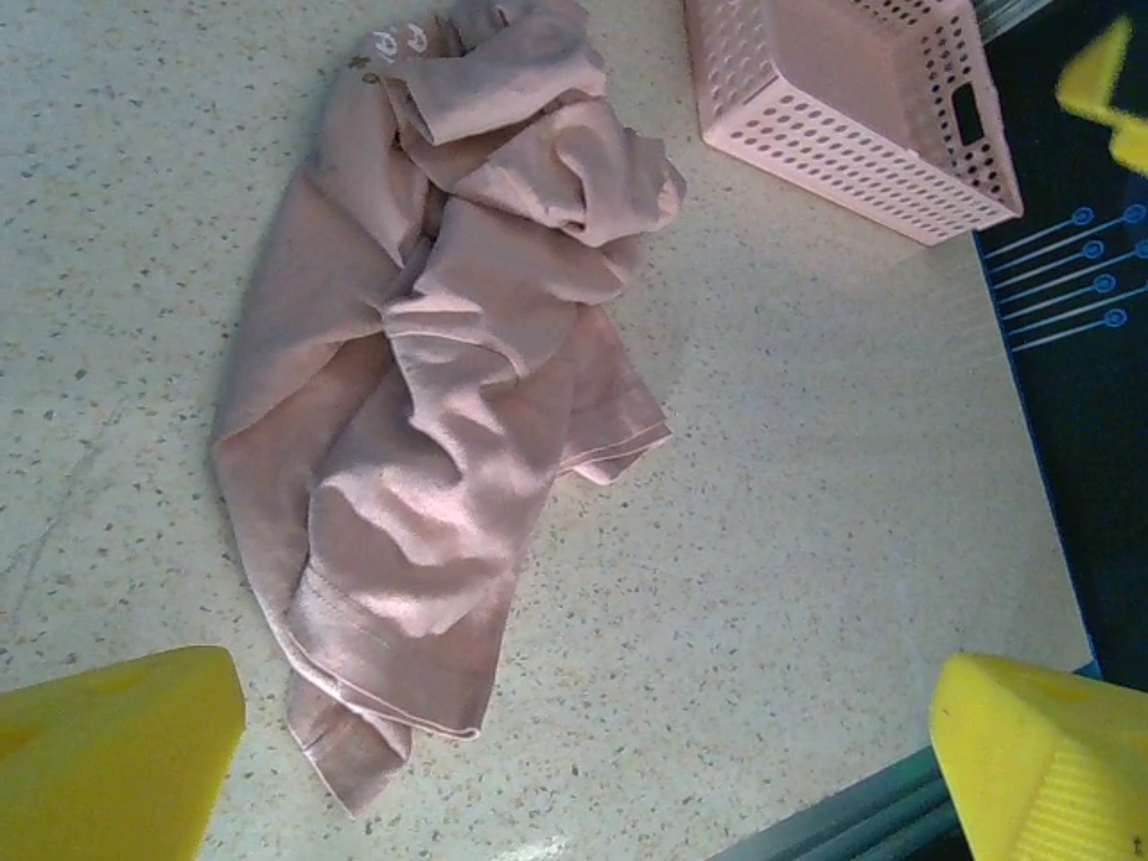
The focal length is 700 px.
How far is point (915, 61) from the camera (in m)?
0.714
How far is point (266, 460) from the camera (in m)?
0.277
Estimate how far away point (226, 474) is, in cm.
26.9
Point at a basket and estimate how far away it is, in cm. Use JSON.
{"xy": [863, 99], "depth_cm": 68.4}
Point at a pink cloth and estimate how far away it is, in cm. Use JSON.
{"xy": [433, 366], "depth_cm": 28.1}
